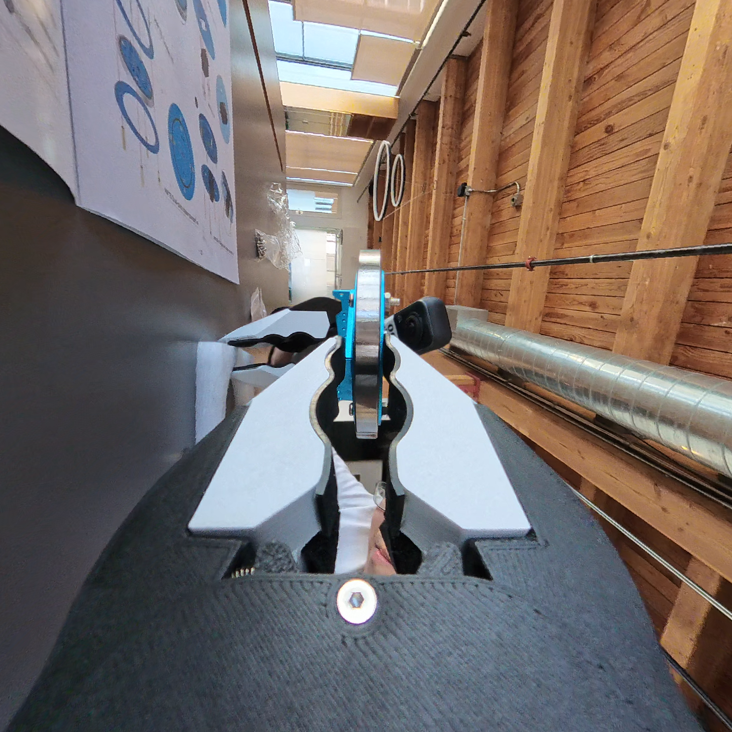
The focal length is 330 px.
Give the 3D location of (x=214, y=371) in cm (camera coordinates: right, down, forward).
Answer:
(-8.8, 0.3, 19.4)

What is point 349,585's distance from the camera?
0.05 meters

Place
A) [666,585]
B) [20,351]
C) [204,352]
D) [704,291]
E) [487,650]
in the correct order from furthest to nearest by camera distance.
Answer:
[666,585] → [704,291] → [204,352] → [20,351] → [487,650]

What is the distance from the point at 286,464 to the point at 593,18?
4172 mm

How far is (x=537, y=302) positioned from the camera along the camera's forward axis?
315.4 cm

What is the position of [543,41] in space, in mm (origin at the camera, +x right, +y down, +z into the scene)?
(1695, -3088, 3206)

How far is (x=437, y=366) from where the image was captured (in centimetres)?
425.6

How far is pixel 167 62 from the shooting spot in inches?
5.84

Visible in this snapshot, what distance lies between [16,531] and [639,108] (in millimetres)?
3434

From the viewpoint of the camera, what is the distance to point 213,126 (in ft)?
0.73

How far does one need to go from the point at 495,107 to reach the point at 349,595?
499.7 centimetres

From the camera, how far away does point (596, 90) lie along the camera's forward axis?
2620 millimetres

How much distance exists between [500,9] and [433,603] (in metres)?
5.39

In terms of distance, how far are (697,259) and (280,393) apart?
2.71 m

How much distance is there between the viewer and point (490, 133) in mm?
3865

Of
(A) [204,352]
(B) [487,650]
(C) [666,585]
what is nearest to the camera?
(B) [487,650]

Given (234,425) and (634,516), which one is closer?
(234,425)

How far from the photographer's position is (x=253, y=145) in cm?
38.6

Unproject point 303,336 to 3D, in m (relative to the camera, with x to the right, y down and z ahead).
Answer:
(-0.052, -0.024, 0.275)

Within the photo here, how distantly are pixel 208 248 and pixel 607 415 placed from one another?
2.13m

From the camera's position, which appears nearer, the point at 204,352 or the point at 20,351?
the point at 20,351

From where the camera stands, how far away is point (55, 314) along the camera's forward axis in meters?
0.08
